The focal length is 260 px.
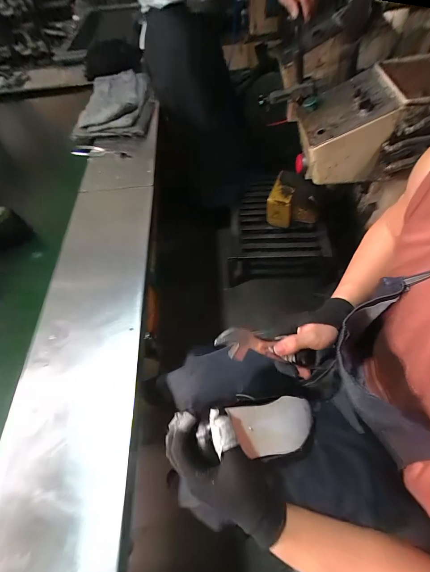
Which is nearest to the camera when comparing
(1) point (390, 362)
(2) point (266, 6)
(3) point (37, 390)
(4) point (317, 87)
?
(1) point (390, 362)

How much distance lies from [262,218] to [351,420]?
1036mm

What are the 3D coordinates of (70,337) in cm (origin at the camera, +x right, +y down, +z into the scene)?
(-29.8, 10.7, 54.3)

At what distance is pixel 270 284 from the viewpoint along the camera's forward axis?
1.427m

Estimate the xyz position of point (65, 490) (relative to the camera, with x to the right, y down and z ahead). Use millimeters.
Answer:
(-231, 317, 409)

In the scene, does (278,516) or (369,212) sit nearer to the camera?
(278,516)

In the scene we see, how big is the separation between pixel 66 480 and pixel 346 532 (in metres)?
0.400

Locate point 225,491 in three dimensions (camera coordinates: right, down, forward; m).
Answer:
(0.012, 0.219, 0.282)

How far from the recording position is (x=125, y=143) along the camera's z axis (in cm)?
96.6

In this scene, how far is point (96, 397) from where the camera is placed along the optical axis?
497 mm

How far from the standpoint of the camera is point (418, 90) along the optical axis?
65.7 centimetres

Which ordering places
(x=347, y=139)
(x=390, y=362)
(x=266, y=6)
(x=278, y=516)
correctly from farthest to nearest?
(x=266, y=6) → (x=347, y=139) → (x=390, y=362) → (x=278, y=516)

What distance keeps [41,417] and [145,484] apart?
734mm

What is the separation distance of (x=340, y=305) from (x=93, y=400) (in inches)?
18.27

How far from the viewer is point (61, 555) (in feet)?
1.209

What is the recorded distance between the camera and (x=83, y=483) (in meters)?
0.419

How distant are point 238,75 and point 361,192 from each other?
1049 mm

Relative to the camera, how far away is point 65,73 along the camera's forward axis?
1333 millimetres

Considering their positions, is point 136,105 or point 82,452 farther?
point 136,105

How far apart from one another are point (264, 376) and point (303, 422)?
91mm

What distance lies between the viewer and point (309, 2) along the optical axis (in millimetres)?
744

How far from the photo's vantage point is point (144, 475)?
3.294 ft

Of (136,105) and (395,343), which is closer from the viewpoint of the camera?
(395,343)
